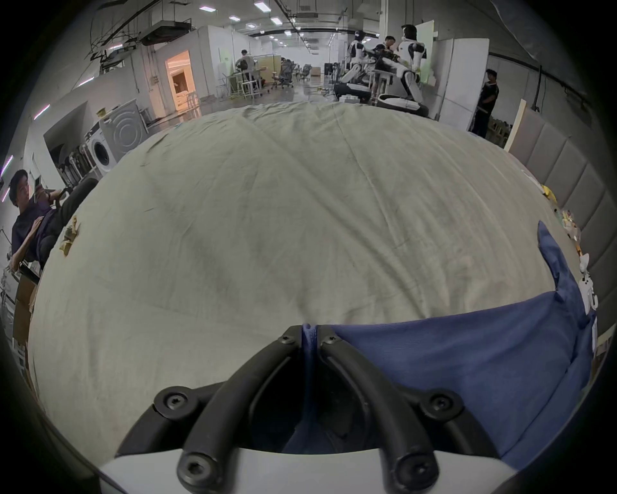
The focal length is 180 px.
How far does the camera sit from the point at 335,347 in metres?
0.080

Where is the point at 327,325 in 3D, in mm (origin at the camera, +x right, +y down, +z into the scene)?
(11, 46, 104)

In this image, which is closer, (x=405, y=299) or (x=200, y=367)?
(x=200, y=367)

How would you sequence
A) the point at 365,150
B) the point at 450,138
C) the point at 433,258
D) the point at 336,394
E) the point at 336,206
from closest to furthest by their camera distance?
the point at 336,394 < the point at 433,258 < the point at 336,206 < the point at 365,150 < the point at 450,138

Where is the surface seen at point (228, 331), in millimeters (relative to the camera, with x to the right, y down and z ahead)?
(-55, 57, 110)

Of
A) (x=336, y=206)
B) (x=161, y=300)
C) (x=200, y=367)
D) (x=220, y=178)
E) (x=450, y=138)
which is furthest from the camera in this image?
(x=450, y=138)

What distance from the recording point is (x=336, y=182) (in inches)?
8.07

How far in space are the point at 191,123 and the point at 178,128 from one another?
0.201 feet

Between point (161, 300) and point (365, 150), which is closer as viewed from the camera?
point (161, 300)

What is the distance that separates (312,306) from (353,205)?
0.111 m

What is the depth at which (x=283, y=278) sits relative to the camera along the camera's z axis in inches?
5.27

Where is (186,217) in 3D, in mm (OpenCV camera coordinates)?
(-139, -34, 176)

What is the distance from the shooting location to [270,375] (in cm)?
6.2

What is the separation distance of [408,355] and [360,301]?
0.051 meters

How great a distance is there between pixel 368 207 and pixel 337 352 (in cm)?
14.5

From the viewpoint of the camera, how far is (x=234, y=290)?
12.7cm

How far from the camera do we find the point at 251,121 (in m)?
0.388

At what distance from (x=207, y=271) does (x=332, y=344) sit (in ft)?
0.374

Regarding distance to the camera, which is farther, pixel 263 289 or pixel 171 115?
pixel 171 115

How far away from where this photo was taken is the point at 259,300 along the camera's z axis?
0.123m

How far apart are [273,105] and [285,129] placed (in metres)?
0.331

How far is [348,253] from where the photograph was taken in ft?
0.479

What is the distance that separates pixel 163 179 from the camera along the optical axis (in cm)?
23.8
